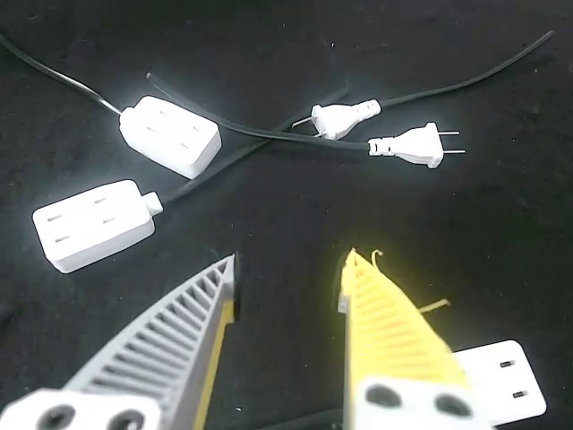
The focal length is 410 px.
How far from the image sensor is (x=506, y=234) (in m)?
0.212

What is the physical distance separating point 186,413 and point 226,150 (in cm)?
16.8

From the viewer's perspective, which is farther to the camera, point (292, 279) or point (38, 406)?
point (292, 279)

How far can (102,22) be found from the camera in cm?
27.9

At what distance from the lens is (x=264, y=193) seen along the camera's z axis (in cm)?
22.1

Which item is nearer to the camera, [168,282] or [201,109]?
[168,282]

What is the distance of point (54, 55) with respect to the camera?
0.869 ft

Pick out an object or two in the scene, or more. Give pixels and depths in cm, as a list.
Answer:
- white outlet block (170, 133): 21.5 cm

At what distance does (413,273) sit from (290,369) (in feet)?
0.248

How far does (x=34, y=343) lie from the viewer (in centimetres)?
18.6

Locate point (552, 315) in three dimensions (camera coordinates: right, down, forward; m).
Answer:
(0.131, 0.051, 0.193)

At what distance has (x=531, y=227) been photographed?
213mm

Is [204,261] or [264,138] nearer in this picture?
[204,261]

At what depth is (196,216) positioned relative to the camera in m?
0.214

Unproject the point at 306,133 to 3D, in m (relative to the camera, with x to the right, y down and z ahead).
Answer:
(0.018, -0.043, 0.236)

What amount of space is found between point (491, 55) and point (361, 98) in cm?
9.6

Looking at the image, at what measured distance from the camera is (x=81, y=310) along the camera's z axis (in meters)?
0.192

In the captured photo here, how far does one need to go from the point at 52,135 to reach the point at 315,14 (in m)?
0.187
